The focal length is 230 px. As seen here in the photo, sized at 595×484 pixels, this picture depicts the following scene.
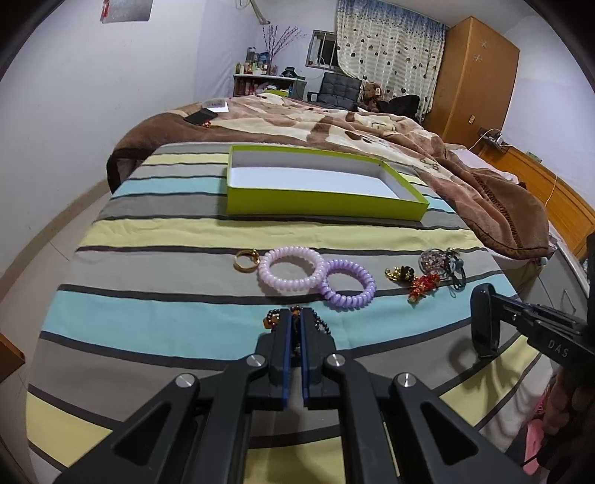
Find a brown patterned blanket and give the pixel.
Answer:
(372, 127)

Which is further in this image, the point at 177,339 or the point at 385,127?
the point at 385,127

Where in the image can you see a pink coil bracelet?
(290,269)

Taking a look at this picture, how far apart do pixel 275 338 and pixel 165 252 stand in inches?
5.86

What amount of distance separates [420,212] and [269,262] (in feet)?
0.776

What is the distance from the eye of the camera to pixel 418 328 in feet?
0.551

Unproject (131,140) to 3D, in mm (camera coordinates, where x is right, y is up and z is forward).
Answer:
(-559, 393, 560)

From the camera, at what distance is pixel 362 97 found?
200.8 centimetres

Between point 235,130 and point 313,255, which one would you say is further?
point 235,130

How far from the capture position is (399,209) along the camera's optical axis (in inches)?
11.01

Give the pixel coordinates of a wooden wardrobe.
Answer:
(480, 74)

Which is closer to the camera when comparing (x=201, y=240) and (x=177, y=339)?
(x=177, y=339)

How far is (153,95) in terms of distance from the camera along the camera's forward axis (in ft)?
3.622

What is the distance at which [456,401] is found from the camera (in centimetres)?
11.6

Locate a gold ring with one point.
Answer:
(246,259)

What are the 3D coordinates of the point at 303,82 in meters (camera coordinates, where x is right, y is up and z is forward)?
(0.101, 1.993, 2.079)

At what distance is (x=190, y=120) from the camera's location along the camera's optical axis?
67.6cm

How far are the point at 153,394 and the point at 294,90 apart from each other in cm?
264.6

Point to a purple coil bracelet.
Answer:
[347,285]

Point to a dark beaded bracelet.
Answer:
[322, 323]

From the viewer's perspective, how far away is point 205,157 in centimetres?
34.8

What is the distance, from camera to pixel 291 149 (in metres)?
0.344
